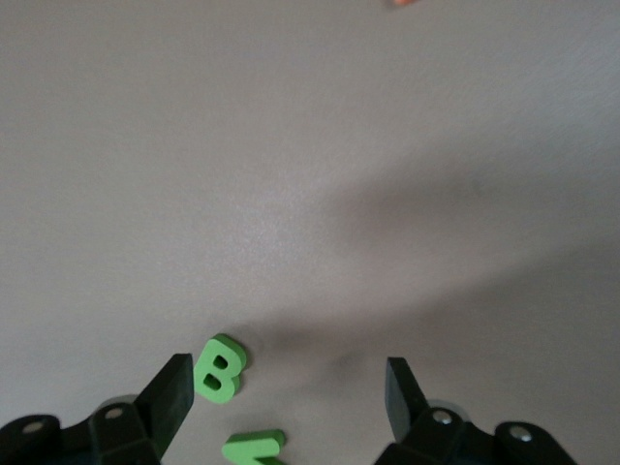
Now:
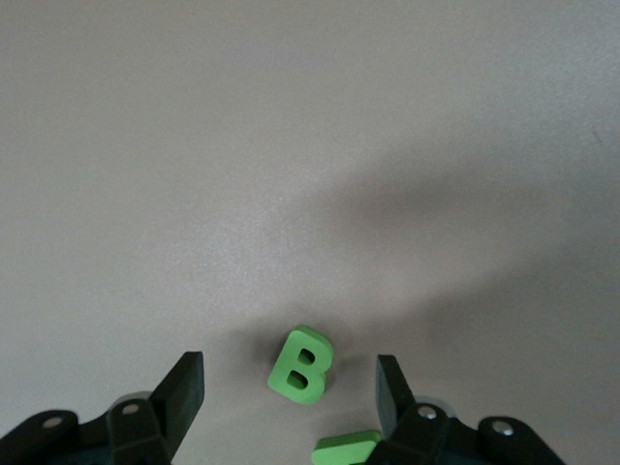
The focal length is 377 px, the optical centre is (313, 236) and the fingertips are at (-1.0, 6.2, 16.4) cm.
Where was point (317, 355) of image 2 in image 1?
[230, 361]
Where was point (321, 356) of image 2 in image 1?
[233, 363]
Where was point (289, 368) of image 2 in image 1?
[205, 371]
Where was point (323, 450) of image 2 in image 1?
[230, 445]
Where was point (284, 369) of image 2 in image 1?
[201, 372]
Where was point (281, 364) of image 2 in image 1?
[199, 368]
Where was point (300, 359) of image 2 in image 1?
[215, 364]
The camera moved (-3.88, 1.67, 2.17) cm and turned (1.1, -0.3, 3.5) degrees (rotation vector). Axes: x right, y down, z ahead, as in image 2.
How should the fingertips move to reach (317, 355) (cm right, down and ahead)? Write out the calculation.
In image 1: (230, 361)
Lens distortion: small
Corrected for the turn = (230, 361) rotated by (-1.1, 0.3, -3.5) degrees = (240, 374)
Parallax in x = 240 - 317 = -77 px
Pixels from centre = 240 - 313 = -73 px
Depth = (focal length × move right - pixels from centre × move ahead) / parallax = (377 × (-3.88) - (-73) × 2.17) / (-77) = (-1462.76 - (-158.41)) / (-77) = -1304.35 / (-77) = 16.9 cm
Right of the camera = (x - centre x) × depth / focal length = (317 - 313) × 16.9 / 377 = 0.2 cm
Down from the camera = (y - centre y) × depth / focal length = (355 - 236) × 16.9 / 377 = 5.3 cm
Offset = (right, down, depth) - fingertips = (0.2, 5.3, 16.9) - (-1.0, 6.2, 16.4) = (1.2, -0.9, 0.5) cm
Between the fingers? maybe
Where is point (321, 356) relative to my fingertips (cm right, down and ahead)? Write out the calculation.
In image 1: (233, 363)
Lens distortion: small
Corrected for the turn = (233, 363) rotated by (-1.1, 0.3, -3.5) degrees = (243, 376)
Parallax in x = 243 - 321 = -78 px
Pixels from centre = 243 - 313 = -70 px
Depth = (focal length × move right - pixels from centre × move ahead) / parallax = (377 × (-3.88) - (-70) × 2.17) / (-78) = (-1462.76 - (-151.9)) / (-78) = -1310.86 / (-78) = 16.8 cm
Right of the camera = (x - centre x) × depth / focal length = (321 - 313) × 16.8 / 377 = 0.4 cm
Down from the camera = (y - centre y) × depth / focal length = (356 - 236) × 16.8 / 377 = 5.3 cm
Offset = (right, down, depth) - fingertips = (0.4, 5.3, 16.8) - (-1.0, 6.2, 16.4) = (1.4, -0.9, 0.4) cm
Between the fingers? yes
